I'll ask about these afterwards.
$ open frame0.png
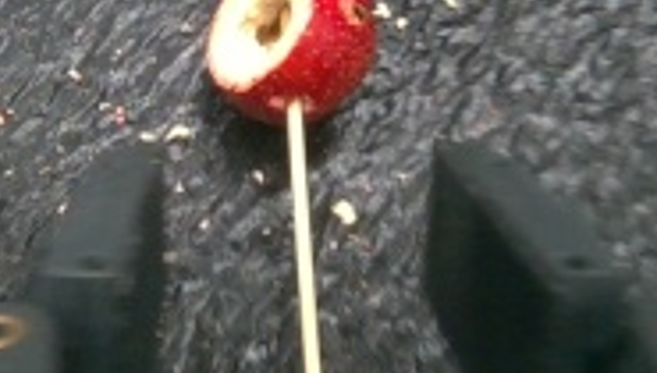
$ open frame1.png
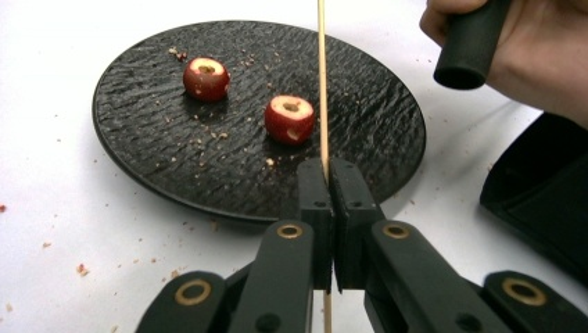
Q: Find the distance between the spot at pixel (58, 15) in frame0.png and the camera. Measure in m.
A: ~0.150m.
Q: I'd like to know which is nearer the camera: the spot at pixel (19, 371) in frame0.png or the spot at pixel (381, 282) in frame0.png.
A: The spot at pixel (19, 371) in frame0.png.
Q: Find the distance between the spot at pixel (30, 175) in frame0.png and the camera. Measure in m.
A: ~0.133m.
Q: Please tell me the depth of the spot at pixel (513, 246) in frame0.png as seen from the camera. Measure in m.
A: ~0.083m.
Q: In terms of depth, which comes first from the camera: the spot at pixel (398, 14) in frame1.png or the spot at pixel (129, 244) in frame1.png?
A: The spot at pixel (129, 244) in frame1.png.
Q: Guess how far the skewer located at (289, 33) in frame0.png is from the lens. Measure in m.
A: ~0.121m.
